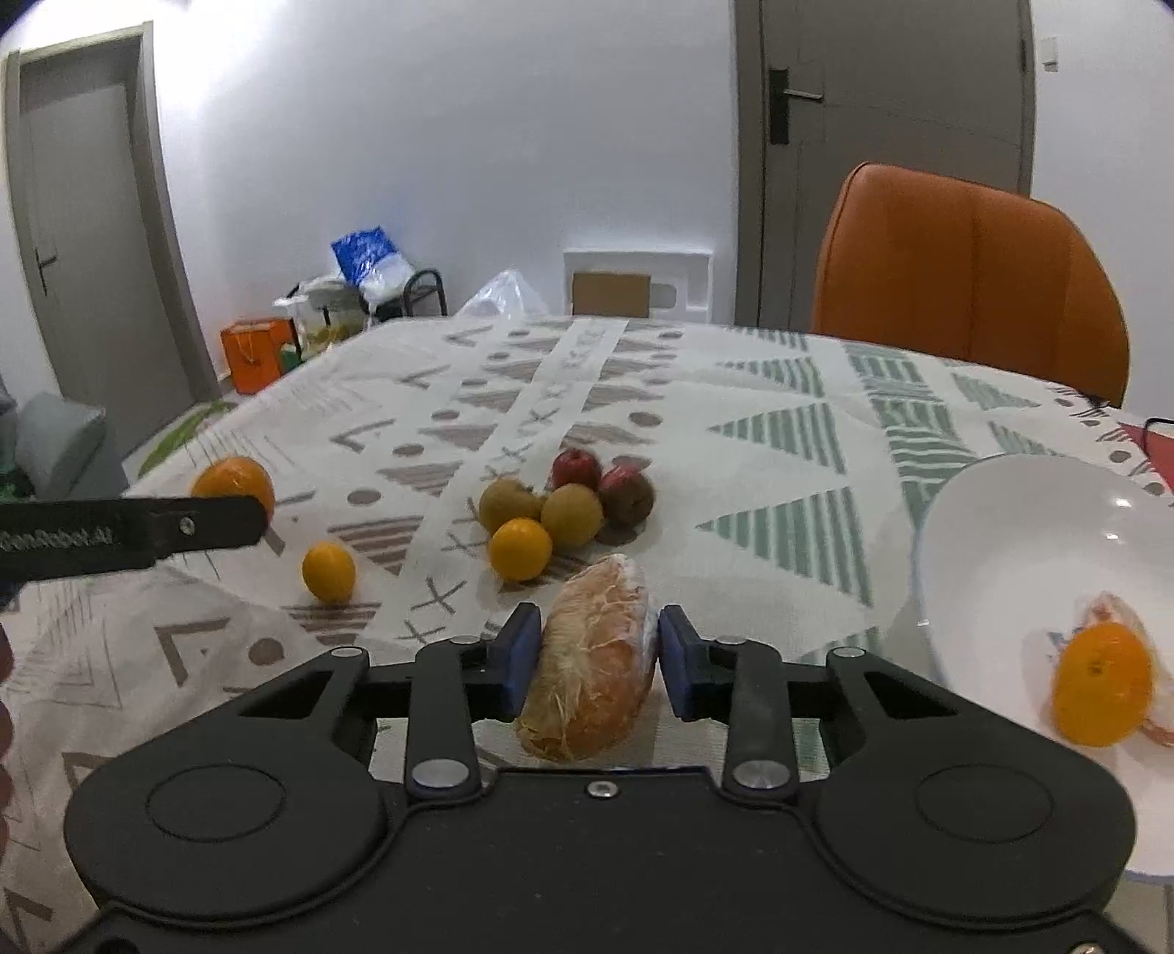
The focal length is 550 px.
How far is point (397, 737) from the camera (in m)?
0.154
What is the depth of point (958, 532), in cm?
18.0
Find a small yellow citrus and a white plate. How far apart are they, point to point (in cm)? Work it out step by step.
Small yellow citrus: pixel (519, 548), depth: about 20.8 cm
White plate: pixel (1021, 538), depth: about 19.3 cm
Offset in the image plane: about 22.0 cm
Depth offset = 20.8 - 19.3 = 1.5 cm
Distance = sqrt(offset in the image plane^2 + depth offset^2) = sqrt(22.0^2 + 1.5^2) = 22.1 cm
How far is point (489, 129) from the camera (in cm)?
145.2
